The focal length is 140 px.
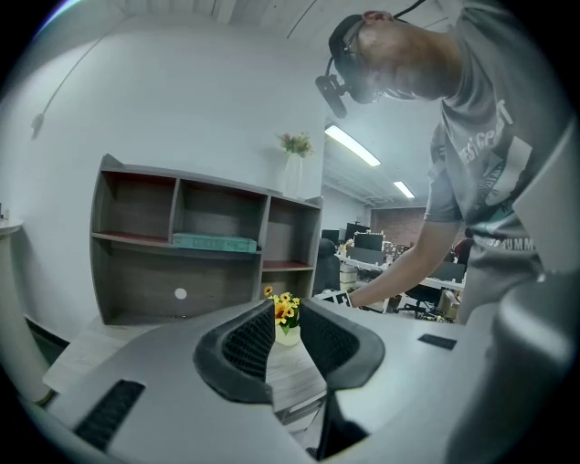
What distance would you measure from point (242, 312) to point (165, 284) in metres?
0.550

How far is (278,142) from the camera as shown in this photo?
42.8cm

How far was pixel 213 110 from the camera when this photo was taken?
1.091ft

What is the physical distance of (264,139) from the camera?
41.0cm

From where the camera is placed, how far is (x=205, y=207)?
14.92 inches

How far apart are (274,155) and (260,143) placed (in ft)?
0.201

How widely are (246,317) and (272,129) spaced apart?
538 millimetres

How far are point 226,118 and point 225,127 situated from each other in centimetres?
3.7

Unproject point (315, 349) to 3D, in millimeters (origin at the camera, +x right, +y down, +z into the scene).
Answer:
(17, 79, 76)

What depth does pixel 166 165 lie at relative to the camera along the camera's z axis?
32.0 centimetres

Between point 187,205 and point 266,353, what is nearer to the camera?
point 266,353

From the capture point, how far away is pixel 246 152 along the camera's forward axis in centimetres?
39.4

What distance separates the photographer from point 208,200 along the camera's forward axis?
38.2 cm

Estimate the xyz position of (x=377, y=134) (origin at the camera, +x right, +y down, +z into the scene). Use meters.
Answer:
(1.003, -1.111, 1.222)

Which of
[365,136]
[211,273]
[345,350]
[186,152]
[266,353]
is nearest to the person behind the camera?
[345,350]

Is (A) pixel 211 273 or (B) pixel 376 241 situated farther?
(B) pixel 376 241

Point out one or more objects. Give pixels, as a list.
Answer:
- flowers (286,311)

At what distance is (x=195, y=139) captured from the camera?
0.332 m
